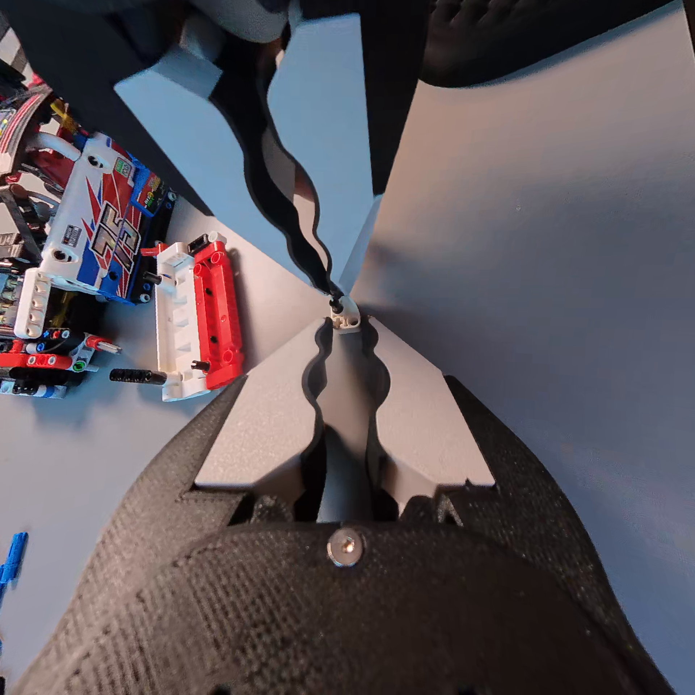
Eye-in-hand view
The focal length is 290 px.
**Question:** Estimate depth: the spot at pixel (99, 177).
**Answer:** 17.7 cm.

**Question:** Estimate depth: the spot at pixel (246, 301).
**Answer:** 17.9 cm.

**Question:** Estimate depth: the spot at pixel (291, 382).
**Answer:** 9.3 cm.

**Question:** Estimate depth: the spot at pixel (264, 293).
**Answer:** 17.7 cm.

**Question:** Estimate depth: the spot at pixel (304, 509).
**Answer:** 13.7 cm.

**Question:** Estimate depth: the spot at pixel (239, 30).
**Answer:** 8.1 cm.

**Question:** How far is the spot at pixel (314, 75) from me, looking through this camera?
**Answer:** 6.8 cm.

